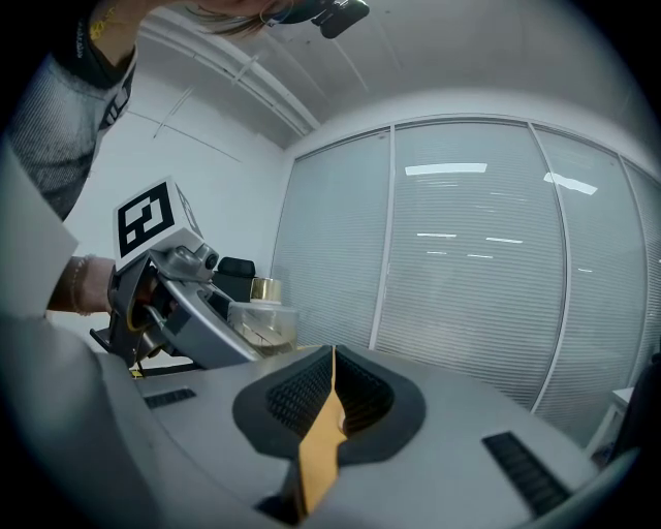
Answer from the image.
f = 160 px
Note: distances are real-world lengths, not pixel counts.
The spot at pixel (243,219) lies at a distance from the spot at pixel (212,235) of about 1.1 ft.
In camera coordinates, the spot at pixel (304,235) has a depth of 4.3 ft.
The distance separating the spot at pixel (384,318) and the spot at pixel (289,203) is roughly 4.4 ft.
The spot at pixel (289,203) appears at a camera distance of 4.9 ft.
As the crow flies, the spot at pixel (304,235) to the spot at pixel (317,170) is 2.1 ft.
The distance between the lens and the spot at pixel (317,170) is 4.4 ft.
